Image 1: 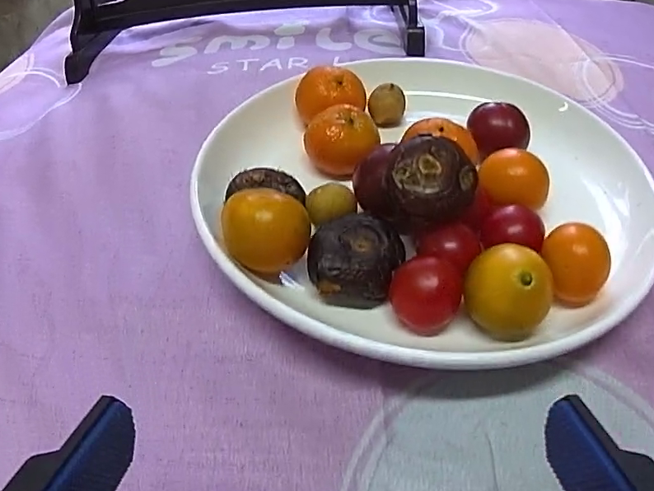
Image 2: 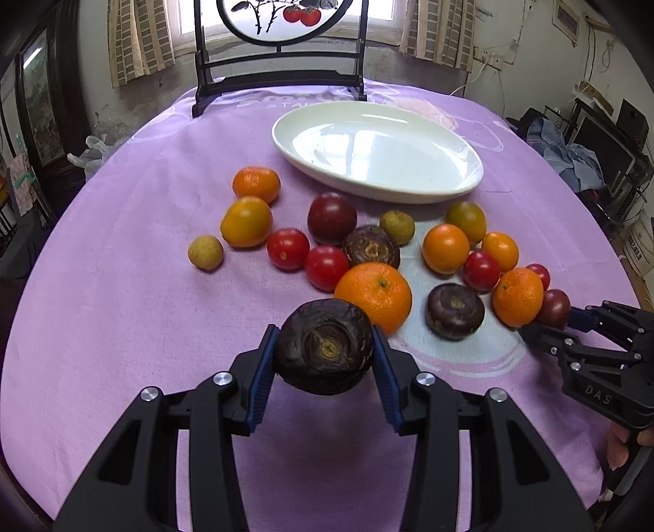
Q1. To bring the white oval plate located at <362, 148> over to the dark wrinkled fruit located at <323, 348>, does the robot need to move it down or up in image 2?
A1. down

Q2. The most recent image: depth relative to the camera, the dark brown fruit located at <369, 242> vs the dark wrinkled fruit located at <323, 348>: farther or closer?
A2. farther

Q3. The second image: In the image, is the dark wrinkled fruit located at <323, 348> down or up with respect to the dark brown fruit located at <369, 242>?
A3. down

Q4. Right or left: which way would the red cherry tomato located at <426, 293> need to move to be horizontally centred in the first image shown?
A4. left

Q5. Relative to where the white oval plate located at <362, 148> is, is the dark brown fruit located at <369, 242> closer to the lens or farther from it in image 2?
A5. closer

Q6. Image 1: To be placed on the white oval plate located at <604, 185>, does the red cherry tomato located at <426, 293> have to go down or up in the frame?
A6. up

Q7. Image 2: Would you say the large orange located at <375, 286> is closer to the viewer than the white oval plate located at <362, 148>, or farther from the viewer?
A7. closer

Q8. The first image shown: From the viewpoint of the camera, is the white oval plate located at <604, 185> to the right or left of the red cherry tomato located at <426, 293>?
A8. right

